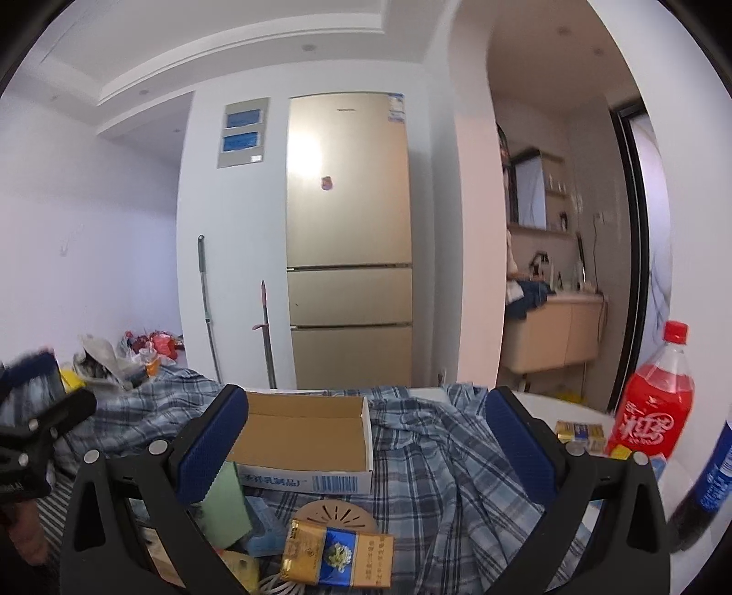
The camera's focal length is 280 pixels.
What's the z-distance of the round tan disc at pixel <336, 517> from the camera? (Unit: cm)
Approximately 21.7 centimetres.
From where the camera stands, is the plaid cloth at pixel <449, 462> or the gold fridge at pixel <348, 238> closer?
The nearer one is the plaid cloth.
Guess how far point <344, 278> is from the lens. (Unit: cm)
Close to 115.3 centimetres.
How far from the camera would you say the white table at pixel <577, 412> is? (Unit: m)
The depth is 0.382 metres.
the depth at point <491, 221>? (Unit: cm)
Somewhere near 121.2 centimetres.
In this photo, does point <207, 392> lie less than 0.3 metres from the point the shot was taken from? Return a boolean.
False
